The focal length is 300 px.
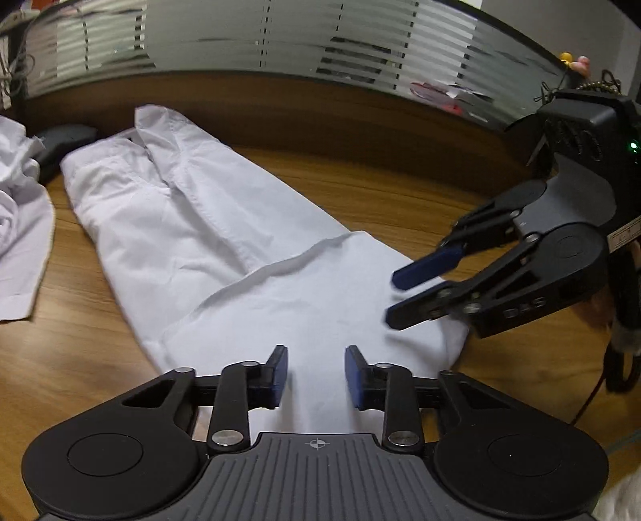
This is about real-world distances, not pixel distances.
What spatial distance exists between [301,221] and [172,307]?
0.153 metres

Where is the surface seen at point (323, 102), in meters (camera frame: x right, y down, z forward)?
(0.003, -0.238, 0.378)

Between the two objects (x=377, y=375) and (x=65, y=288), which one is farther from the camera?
(x=65, y=288)

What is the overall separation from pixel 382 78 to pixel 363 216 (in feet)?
0.735

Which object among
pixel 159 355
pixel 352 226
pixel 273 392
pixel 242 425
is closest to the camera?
pixel 242 425

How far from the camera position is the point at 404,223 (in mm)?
363

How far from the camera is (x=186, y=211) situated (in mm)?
258

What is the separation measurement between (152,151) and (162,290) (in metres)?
0.198

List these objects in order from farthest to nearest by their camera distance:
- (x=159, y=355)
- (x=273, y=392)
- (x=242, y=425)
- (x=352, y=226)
1. (x=352, y=226)
2. (x=159, y=355)
3. (x=273, y=392)
4. (x=242, y=425)

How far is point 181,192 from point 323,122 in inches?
9.37

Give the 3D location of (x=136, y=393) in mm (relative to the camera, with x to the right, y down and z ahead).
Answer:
(-51, 34, 66)

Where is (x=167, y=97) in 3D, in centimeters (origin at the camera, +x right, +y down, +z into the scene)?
(-22.5, -25.2, 34.3)

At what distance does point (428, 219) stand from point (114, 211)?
0.375m

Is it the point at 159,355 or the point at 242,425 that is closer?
the point at 242,425

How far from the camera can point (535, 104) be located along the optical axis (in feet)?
1.173

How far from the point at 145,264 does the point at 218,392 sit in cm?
19.1

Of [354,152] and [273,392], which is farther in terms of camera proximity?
[354,152]

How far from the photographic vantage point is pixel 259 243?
0.854ft

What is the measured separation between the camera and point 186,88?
0.339m

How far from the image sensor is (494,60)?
324 millimetres

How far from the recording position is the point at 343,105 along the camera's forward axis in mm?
384

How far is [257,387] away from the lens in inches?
3.46

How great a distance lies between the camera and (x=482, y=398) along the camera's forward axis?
0.230 feet
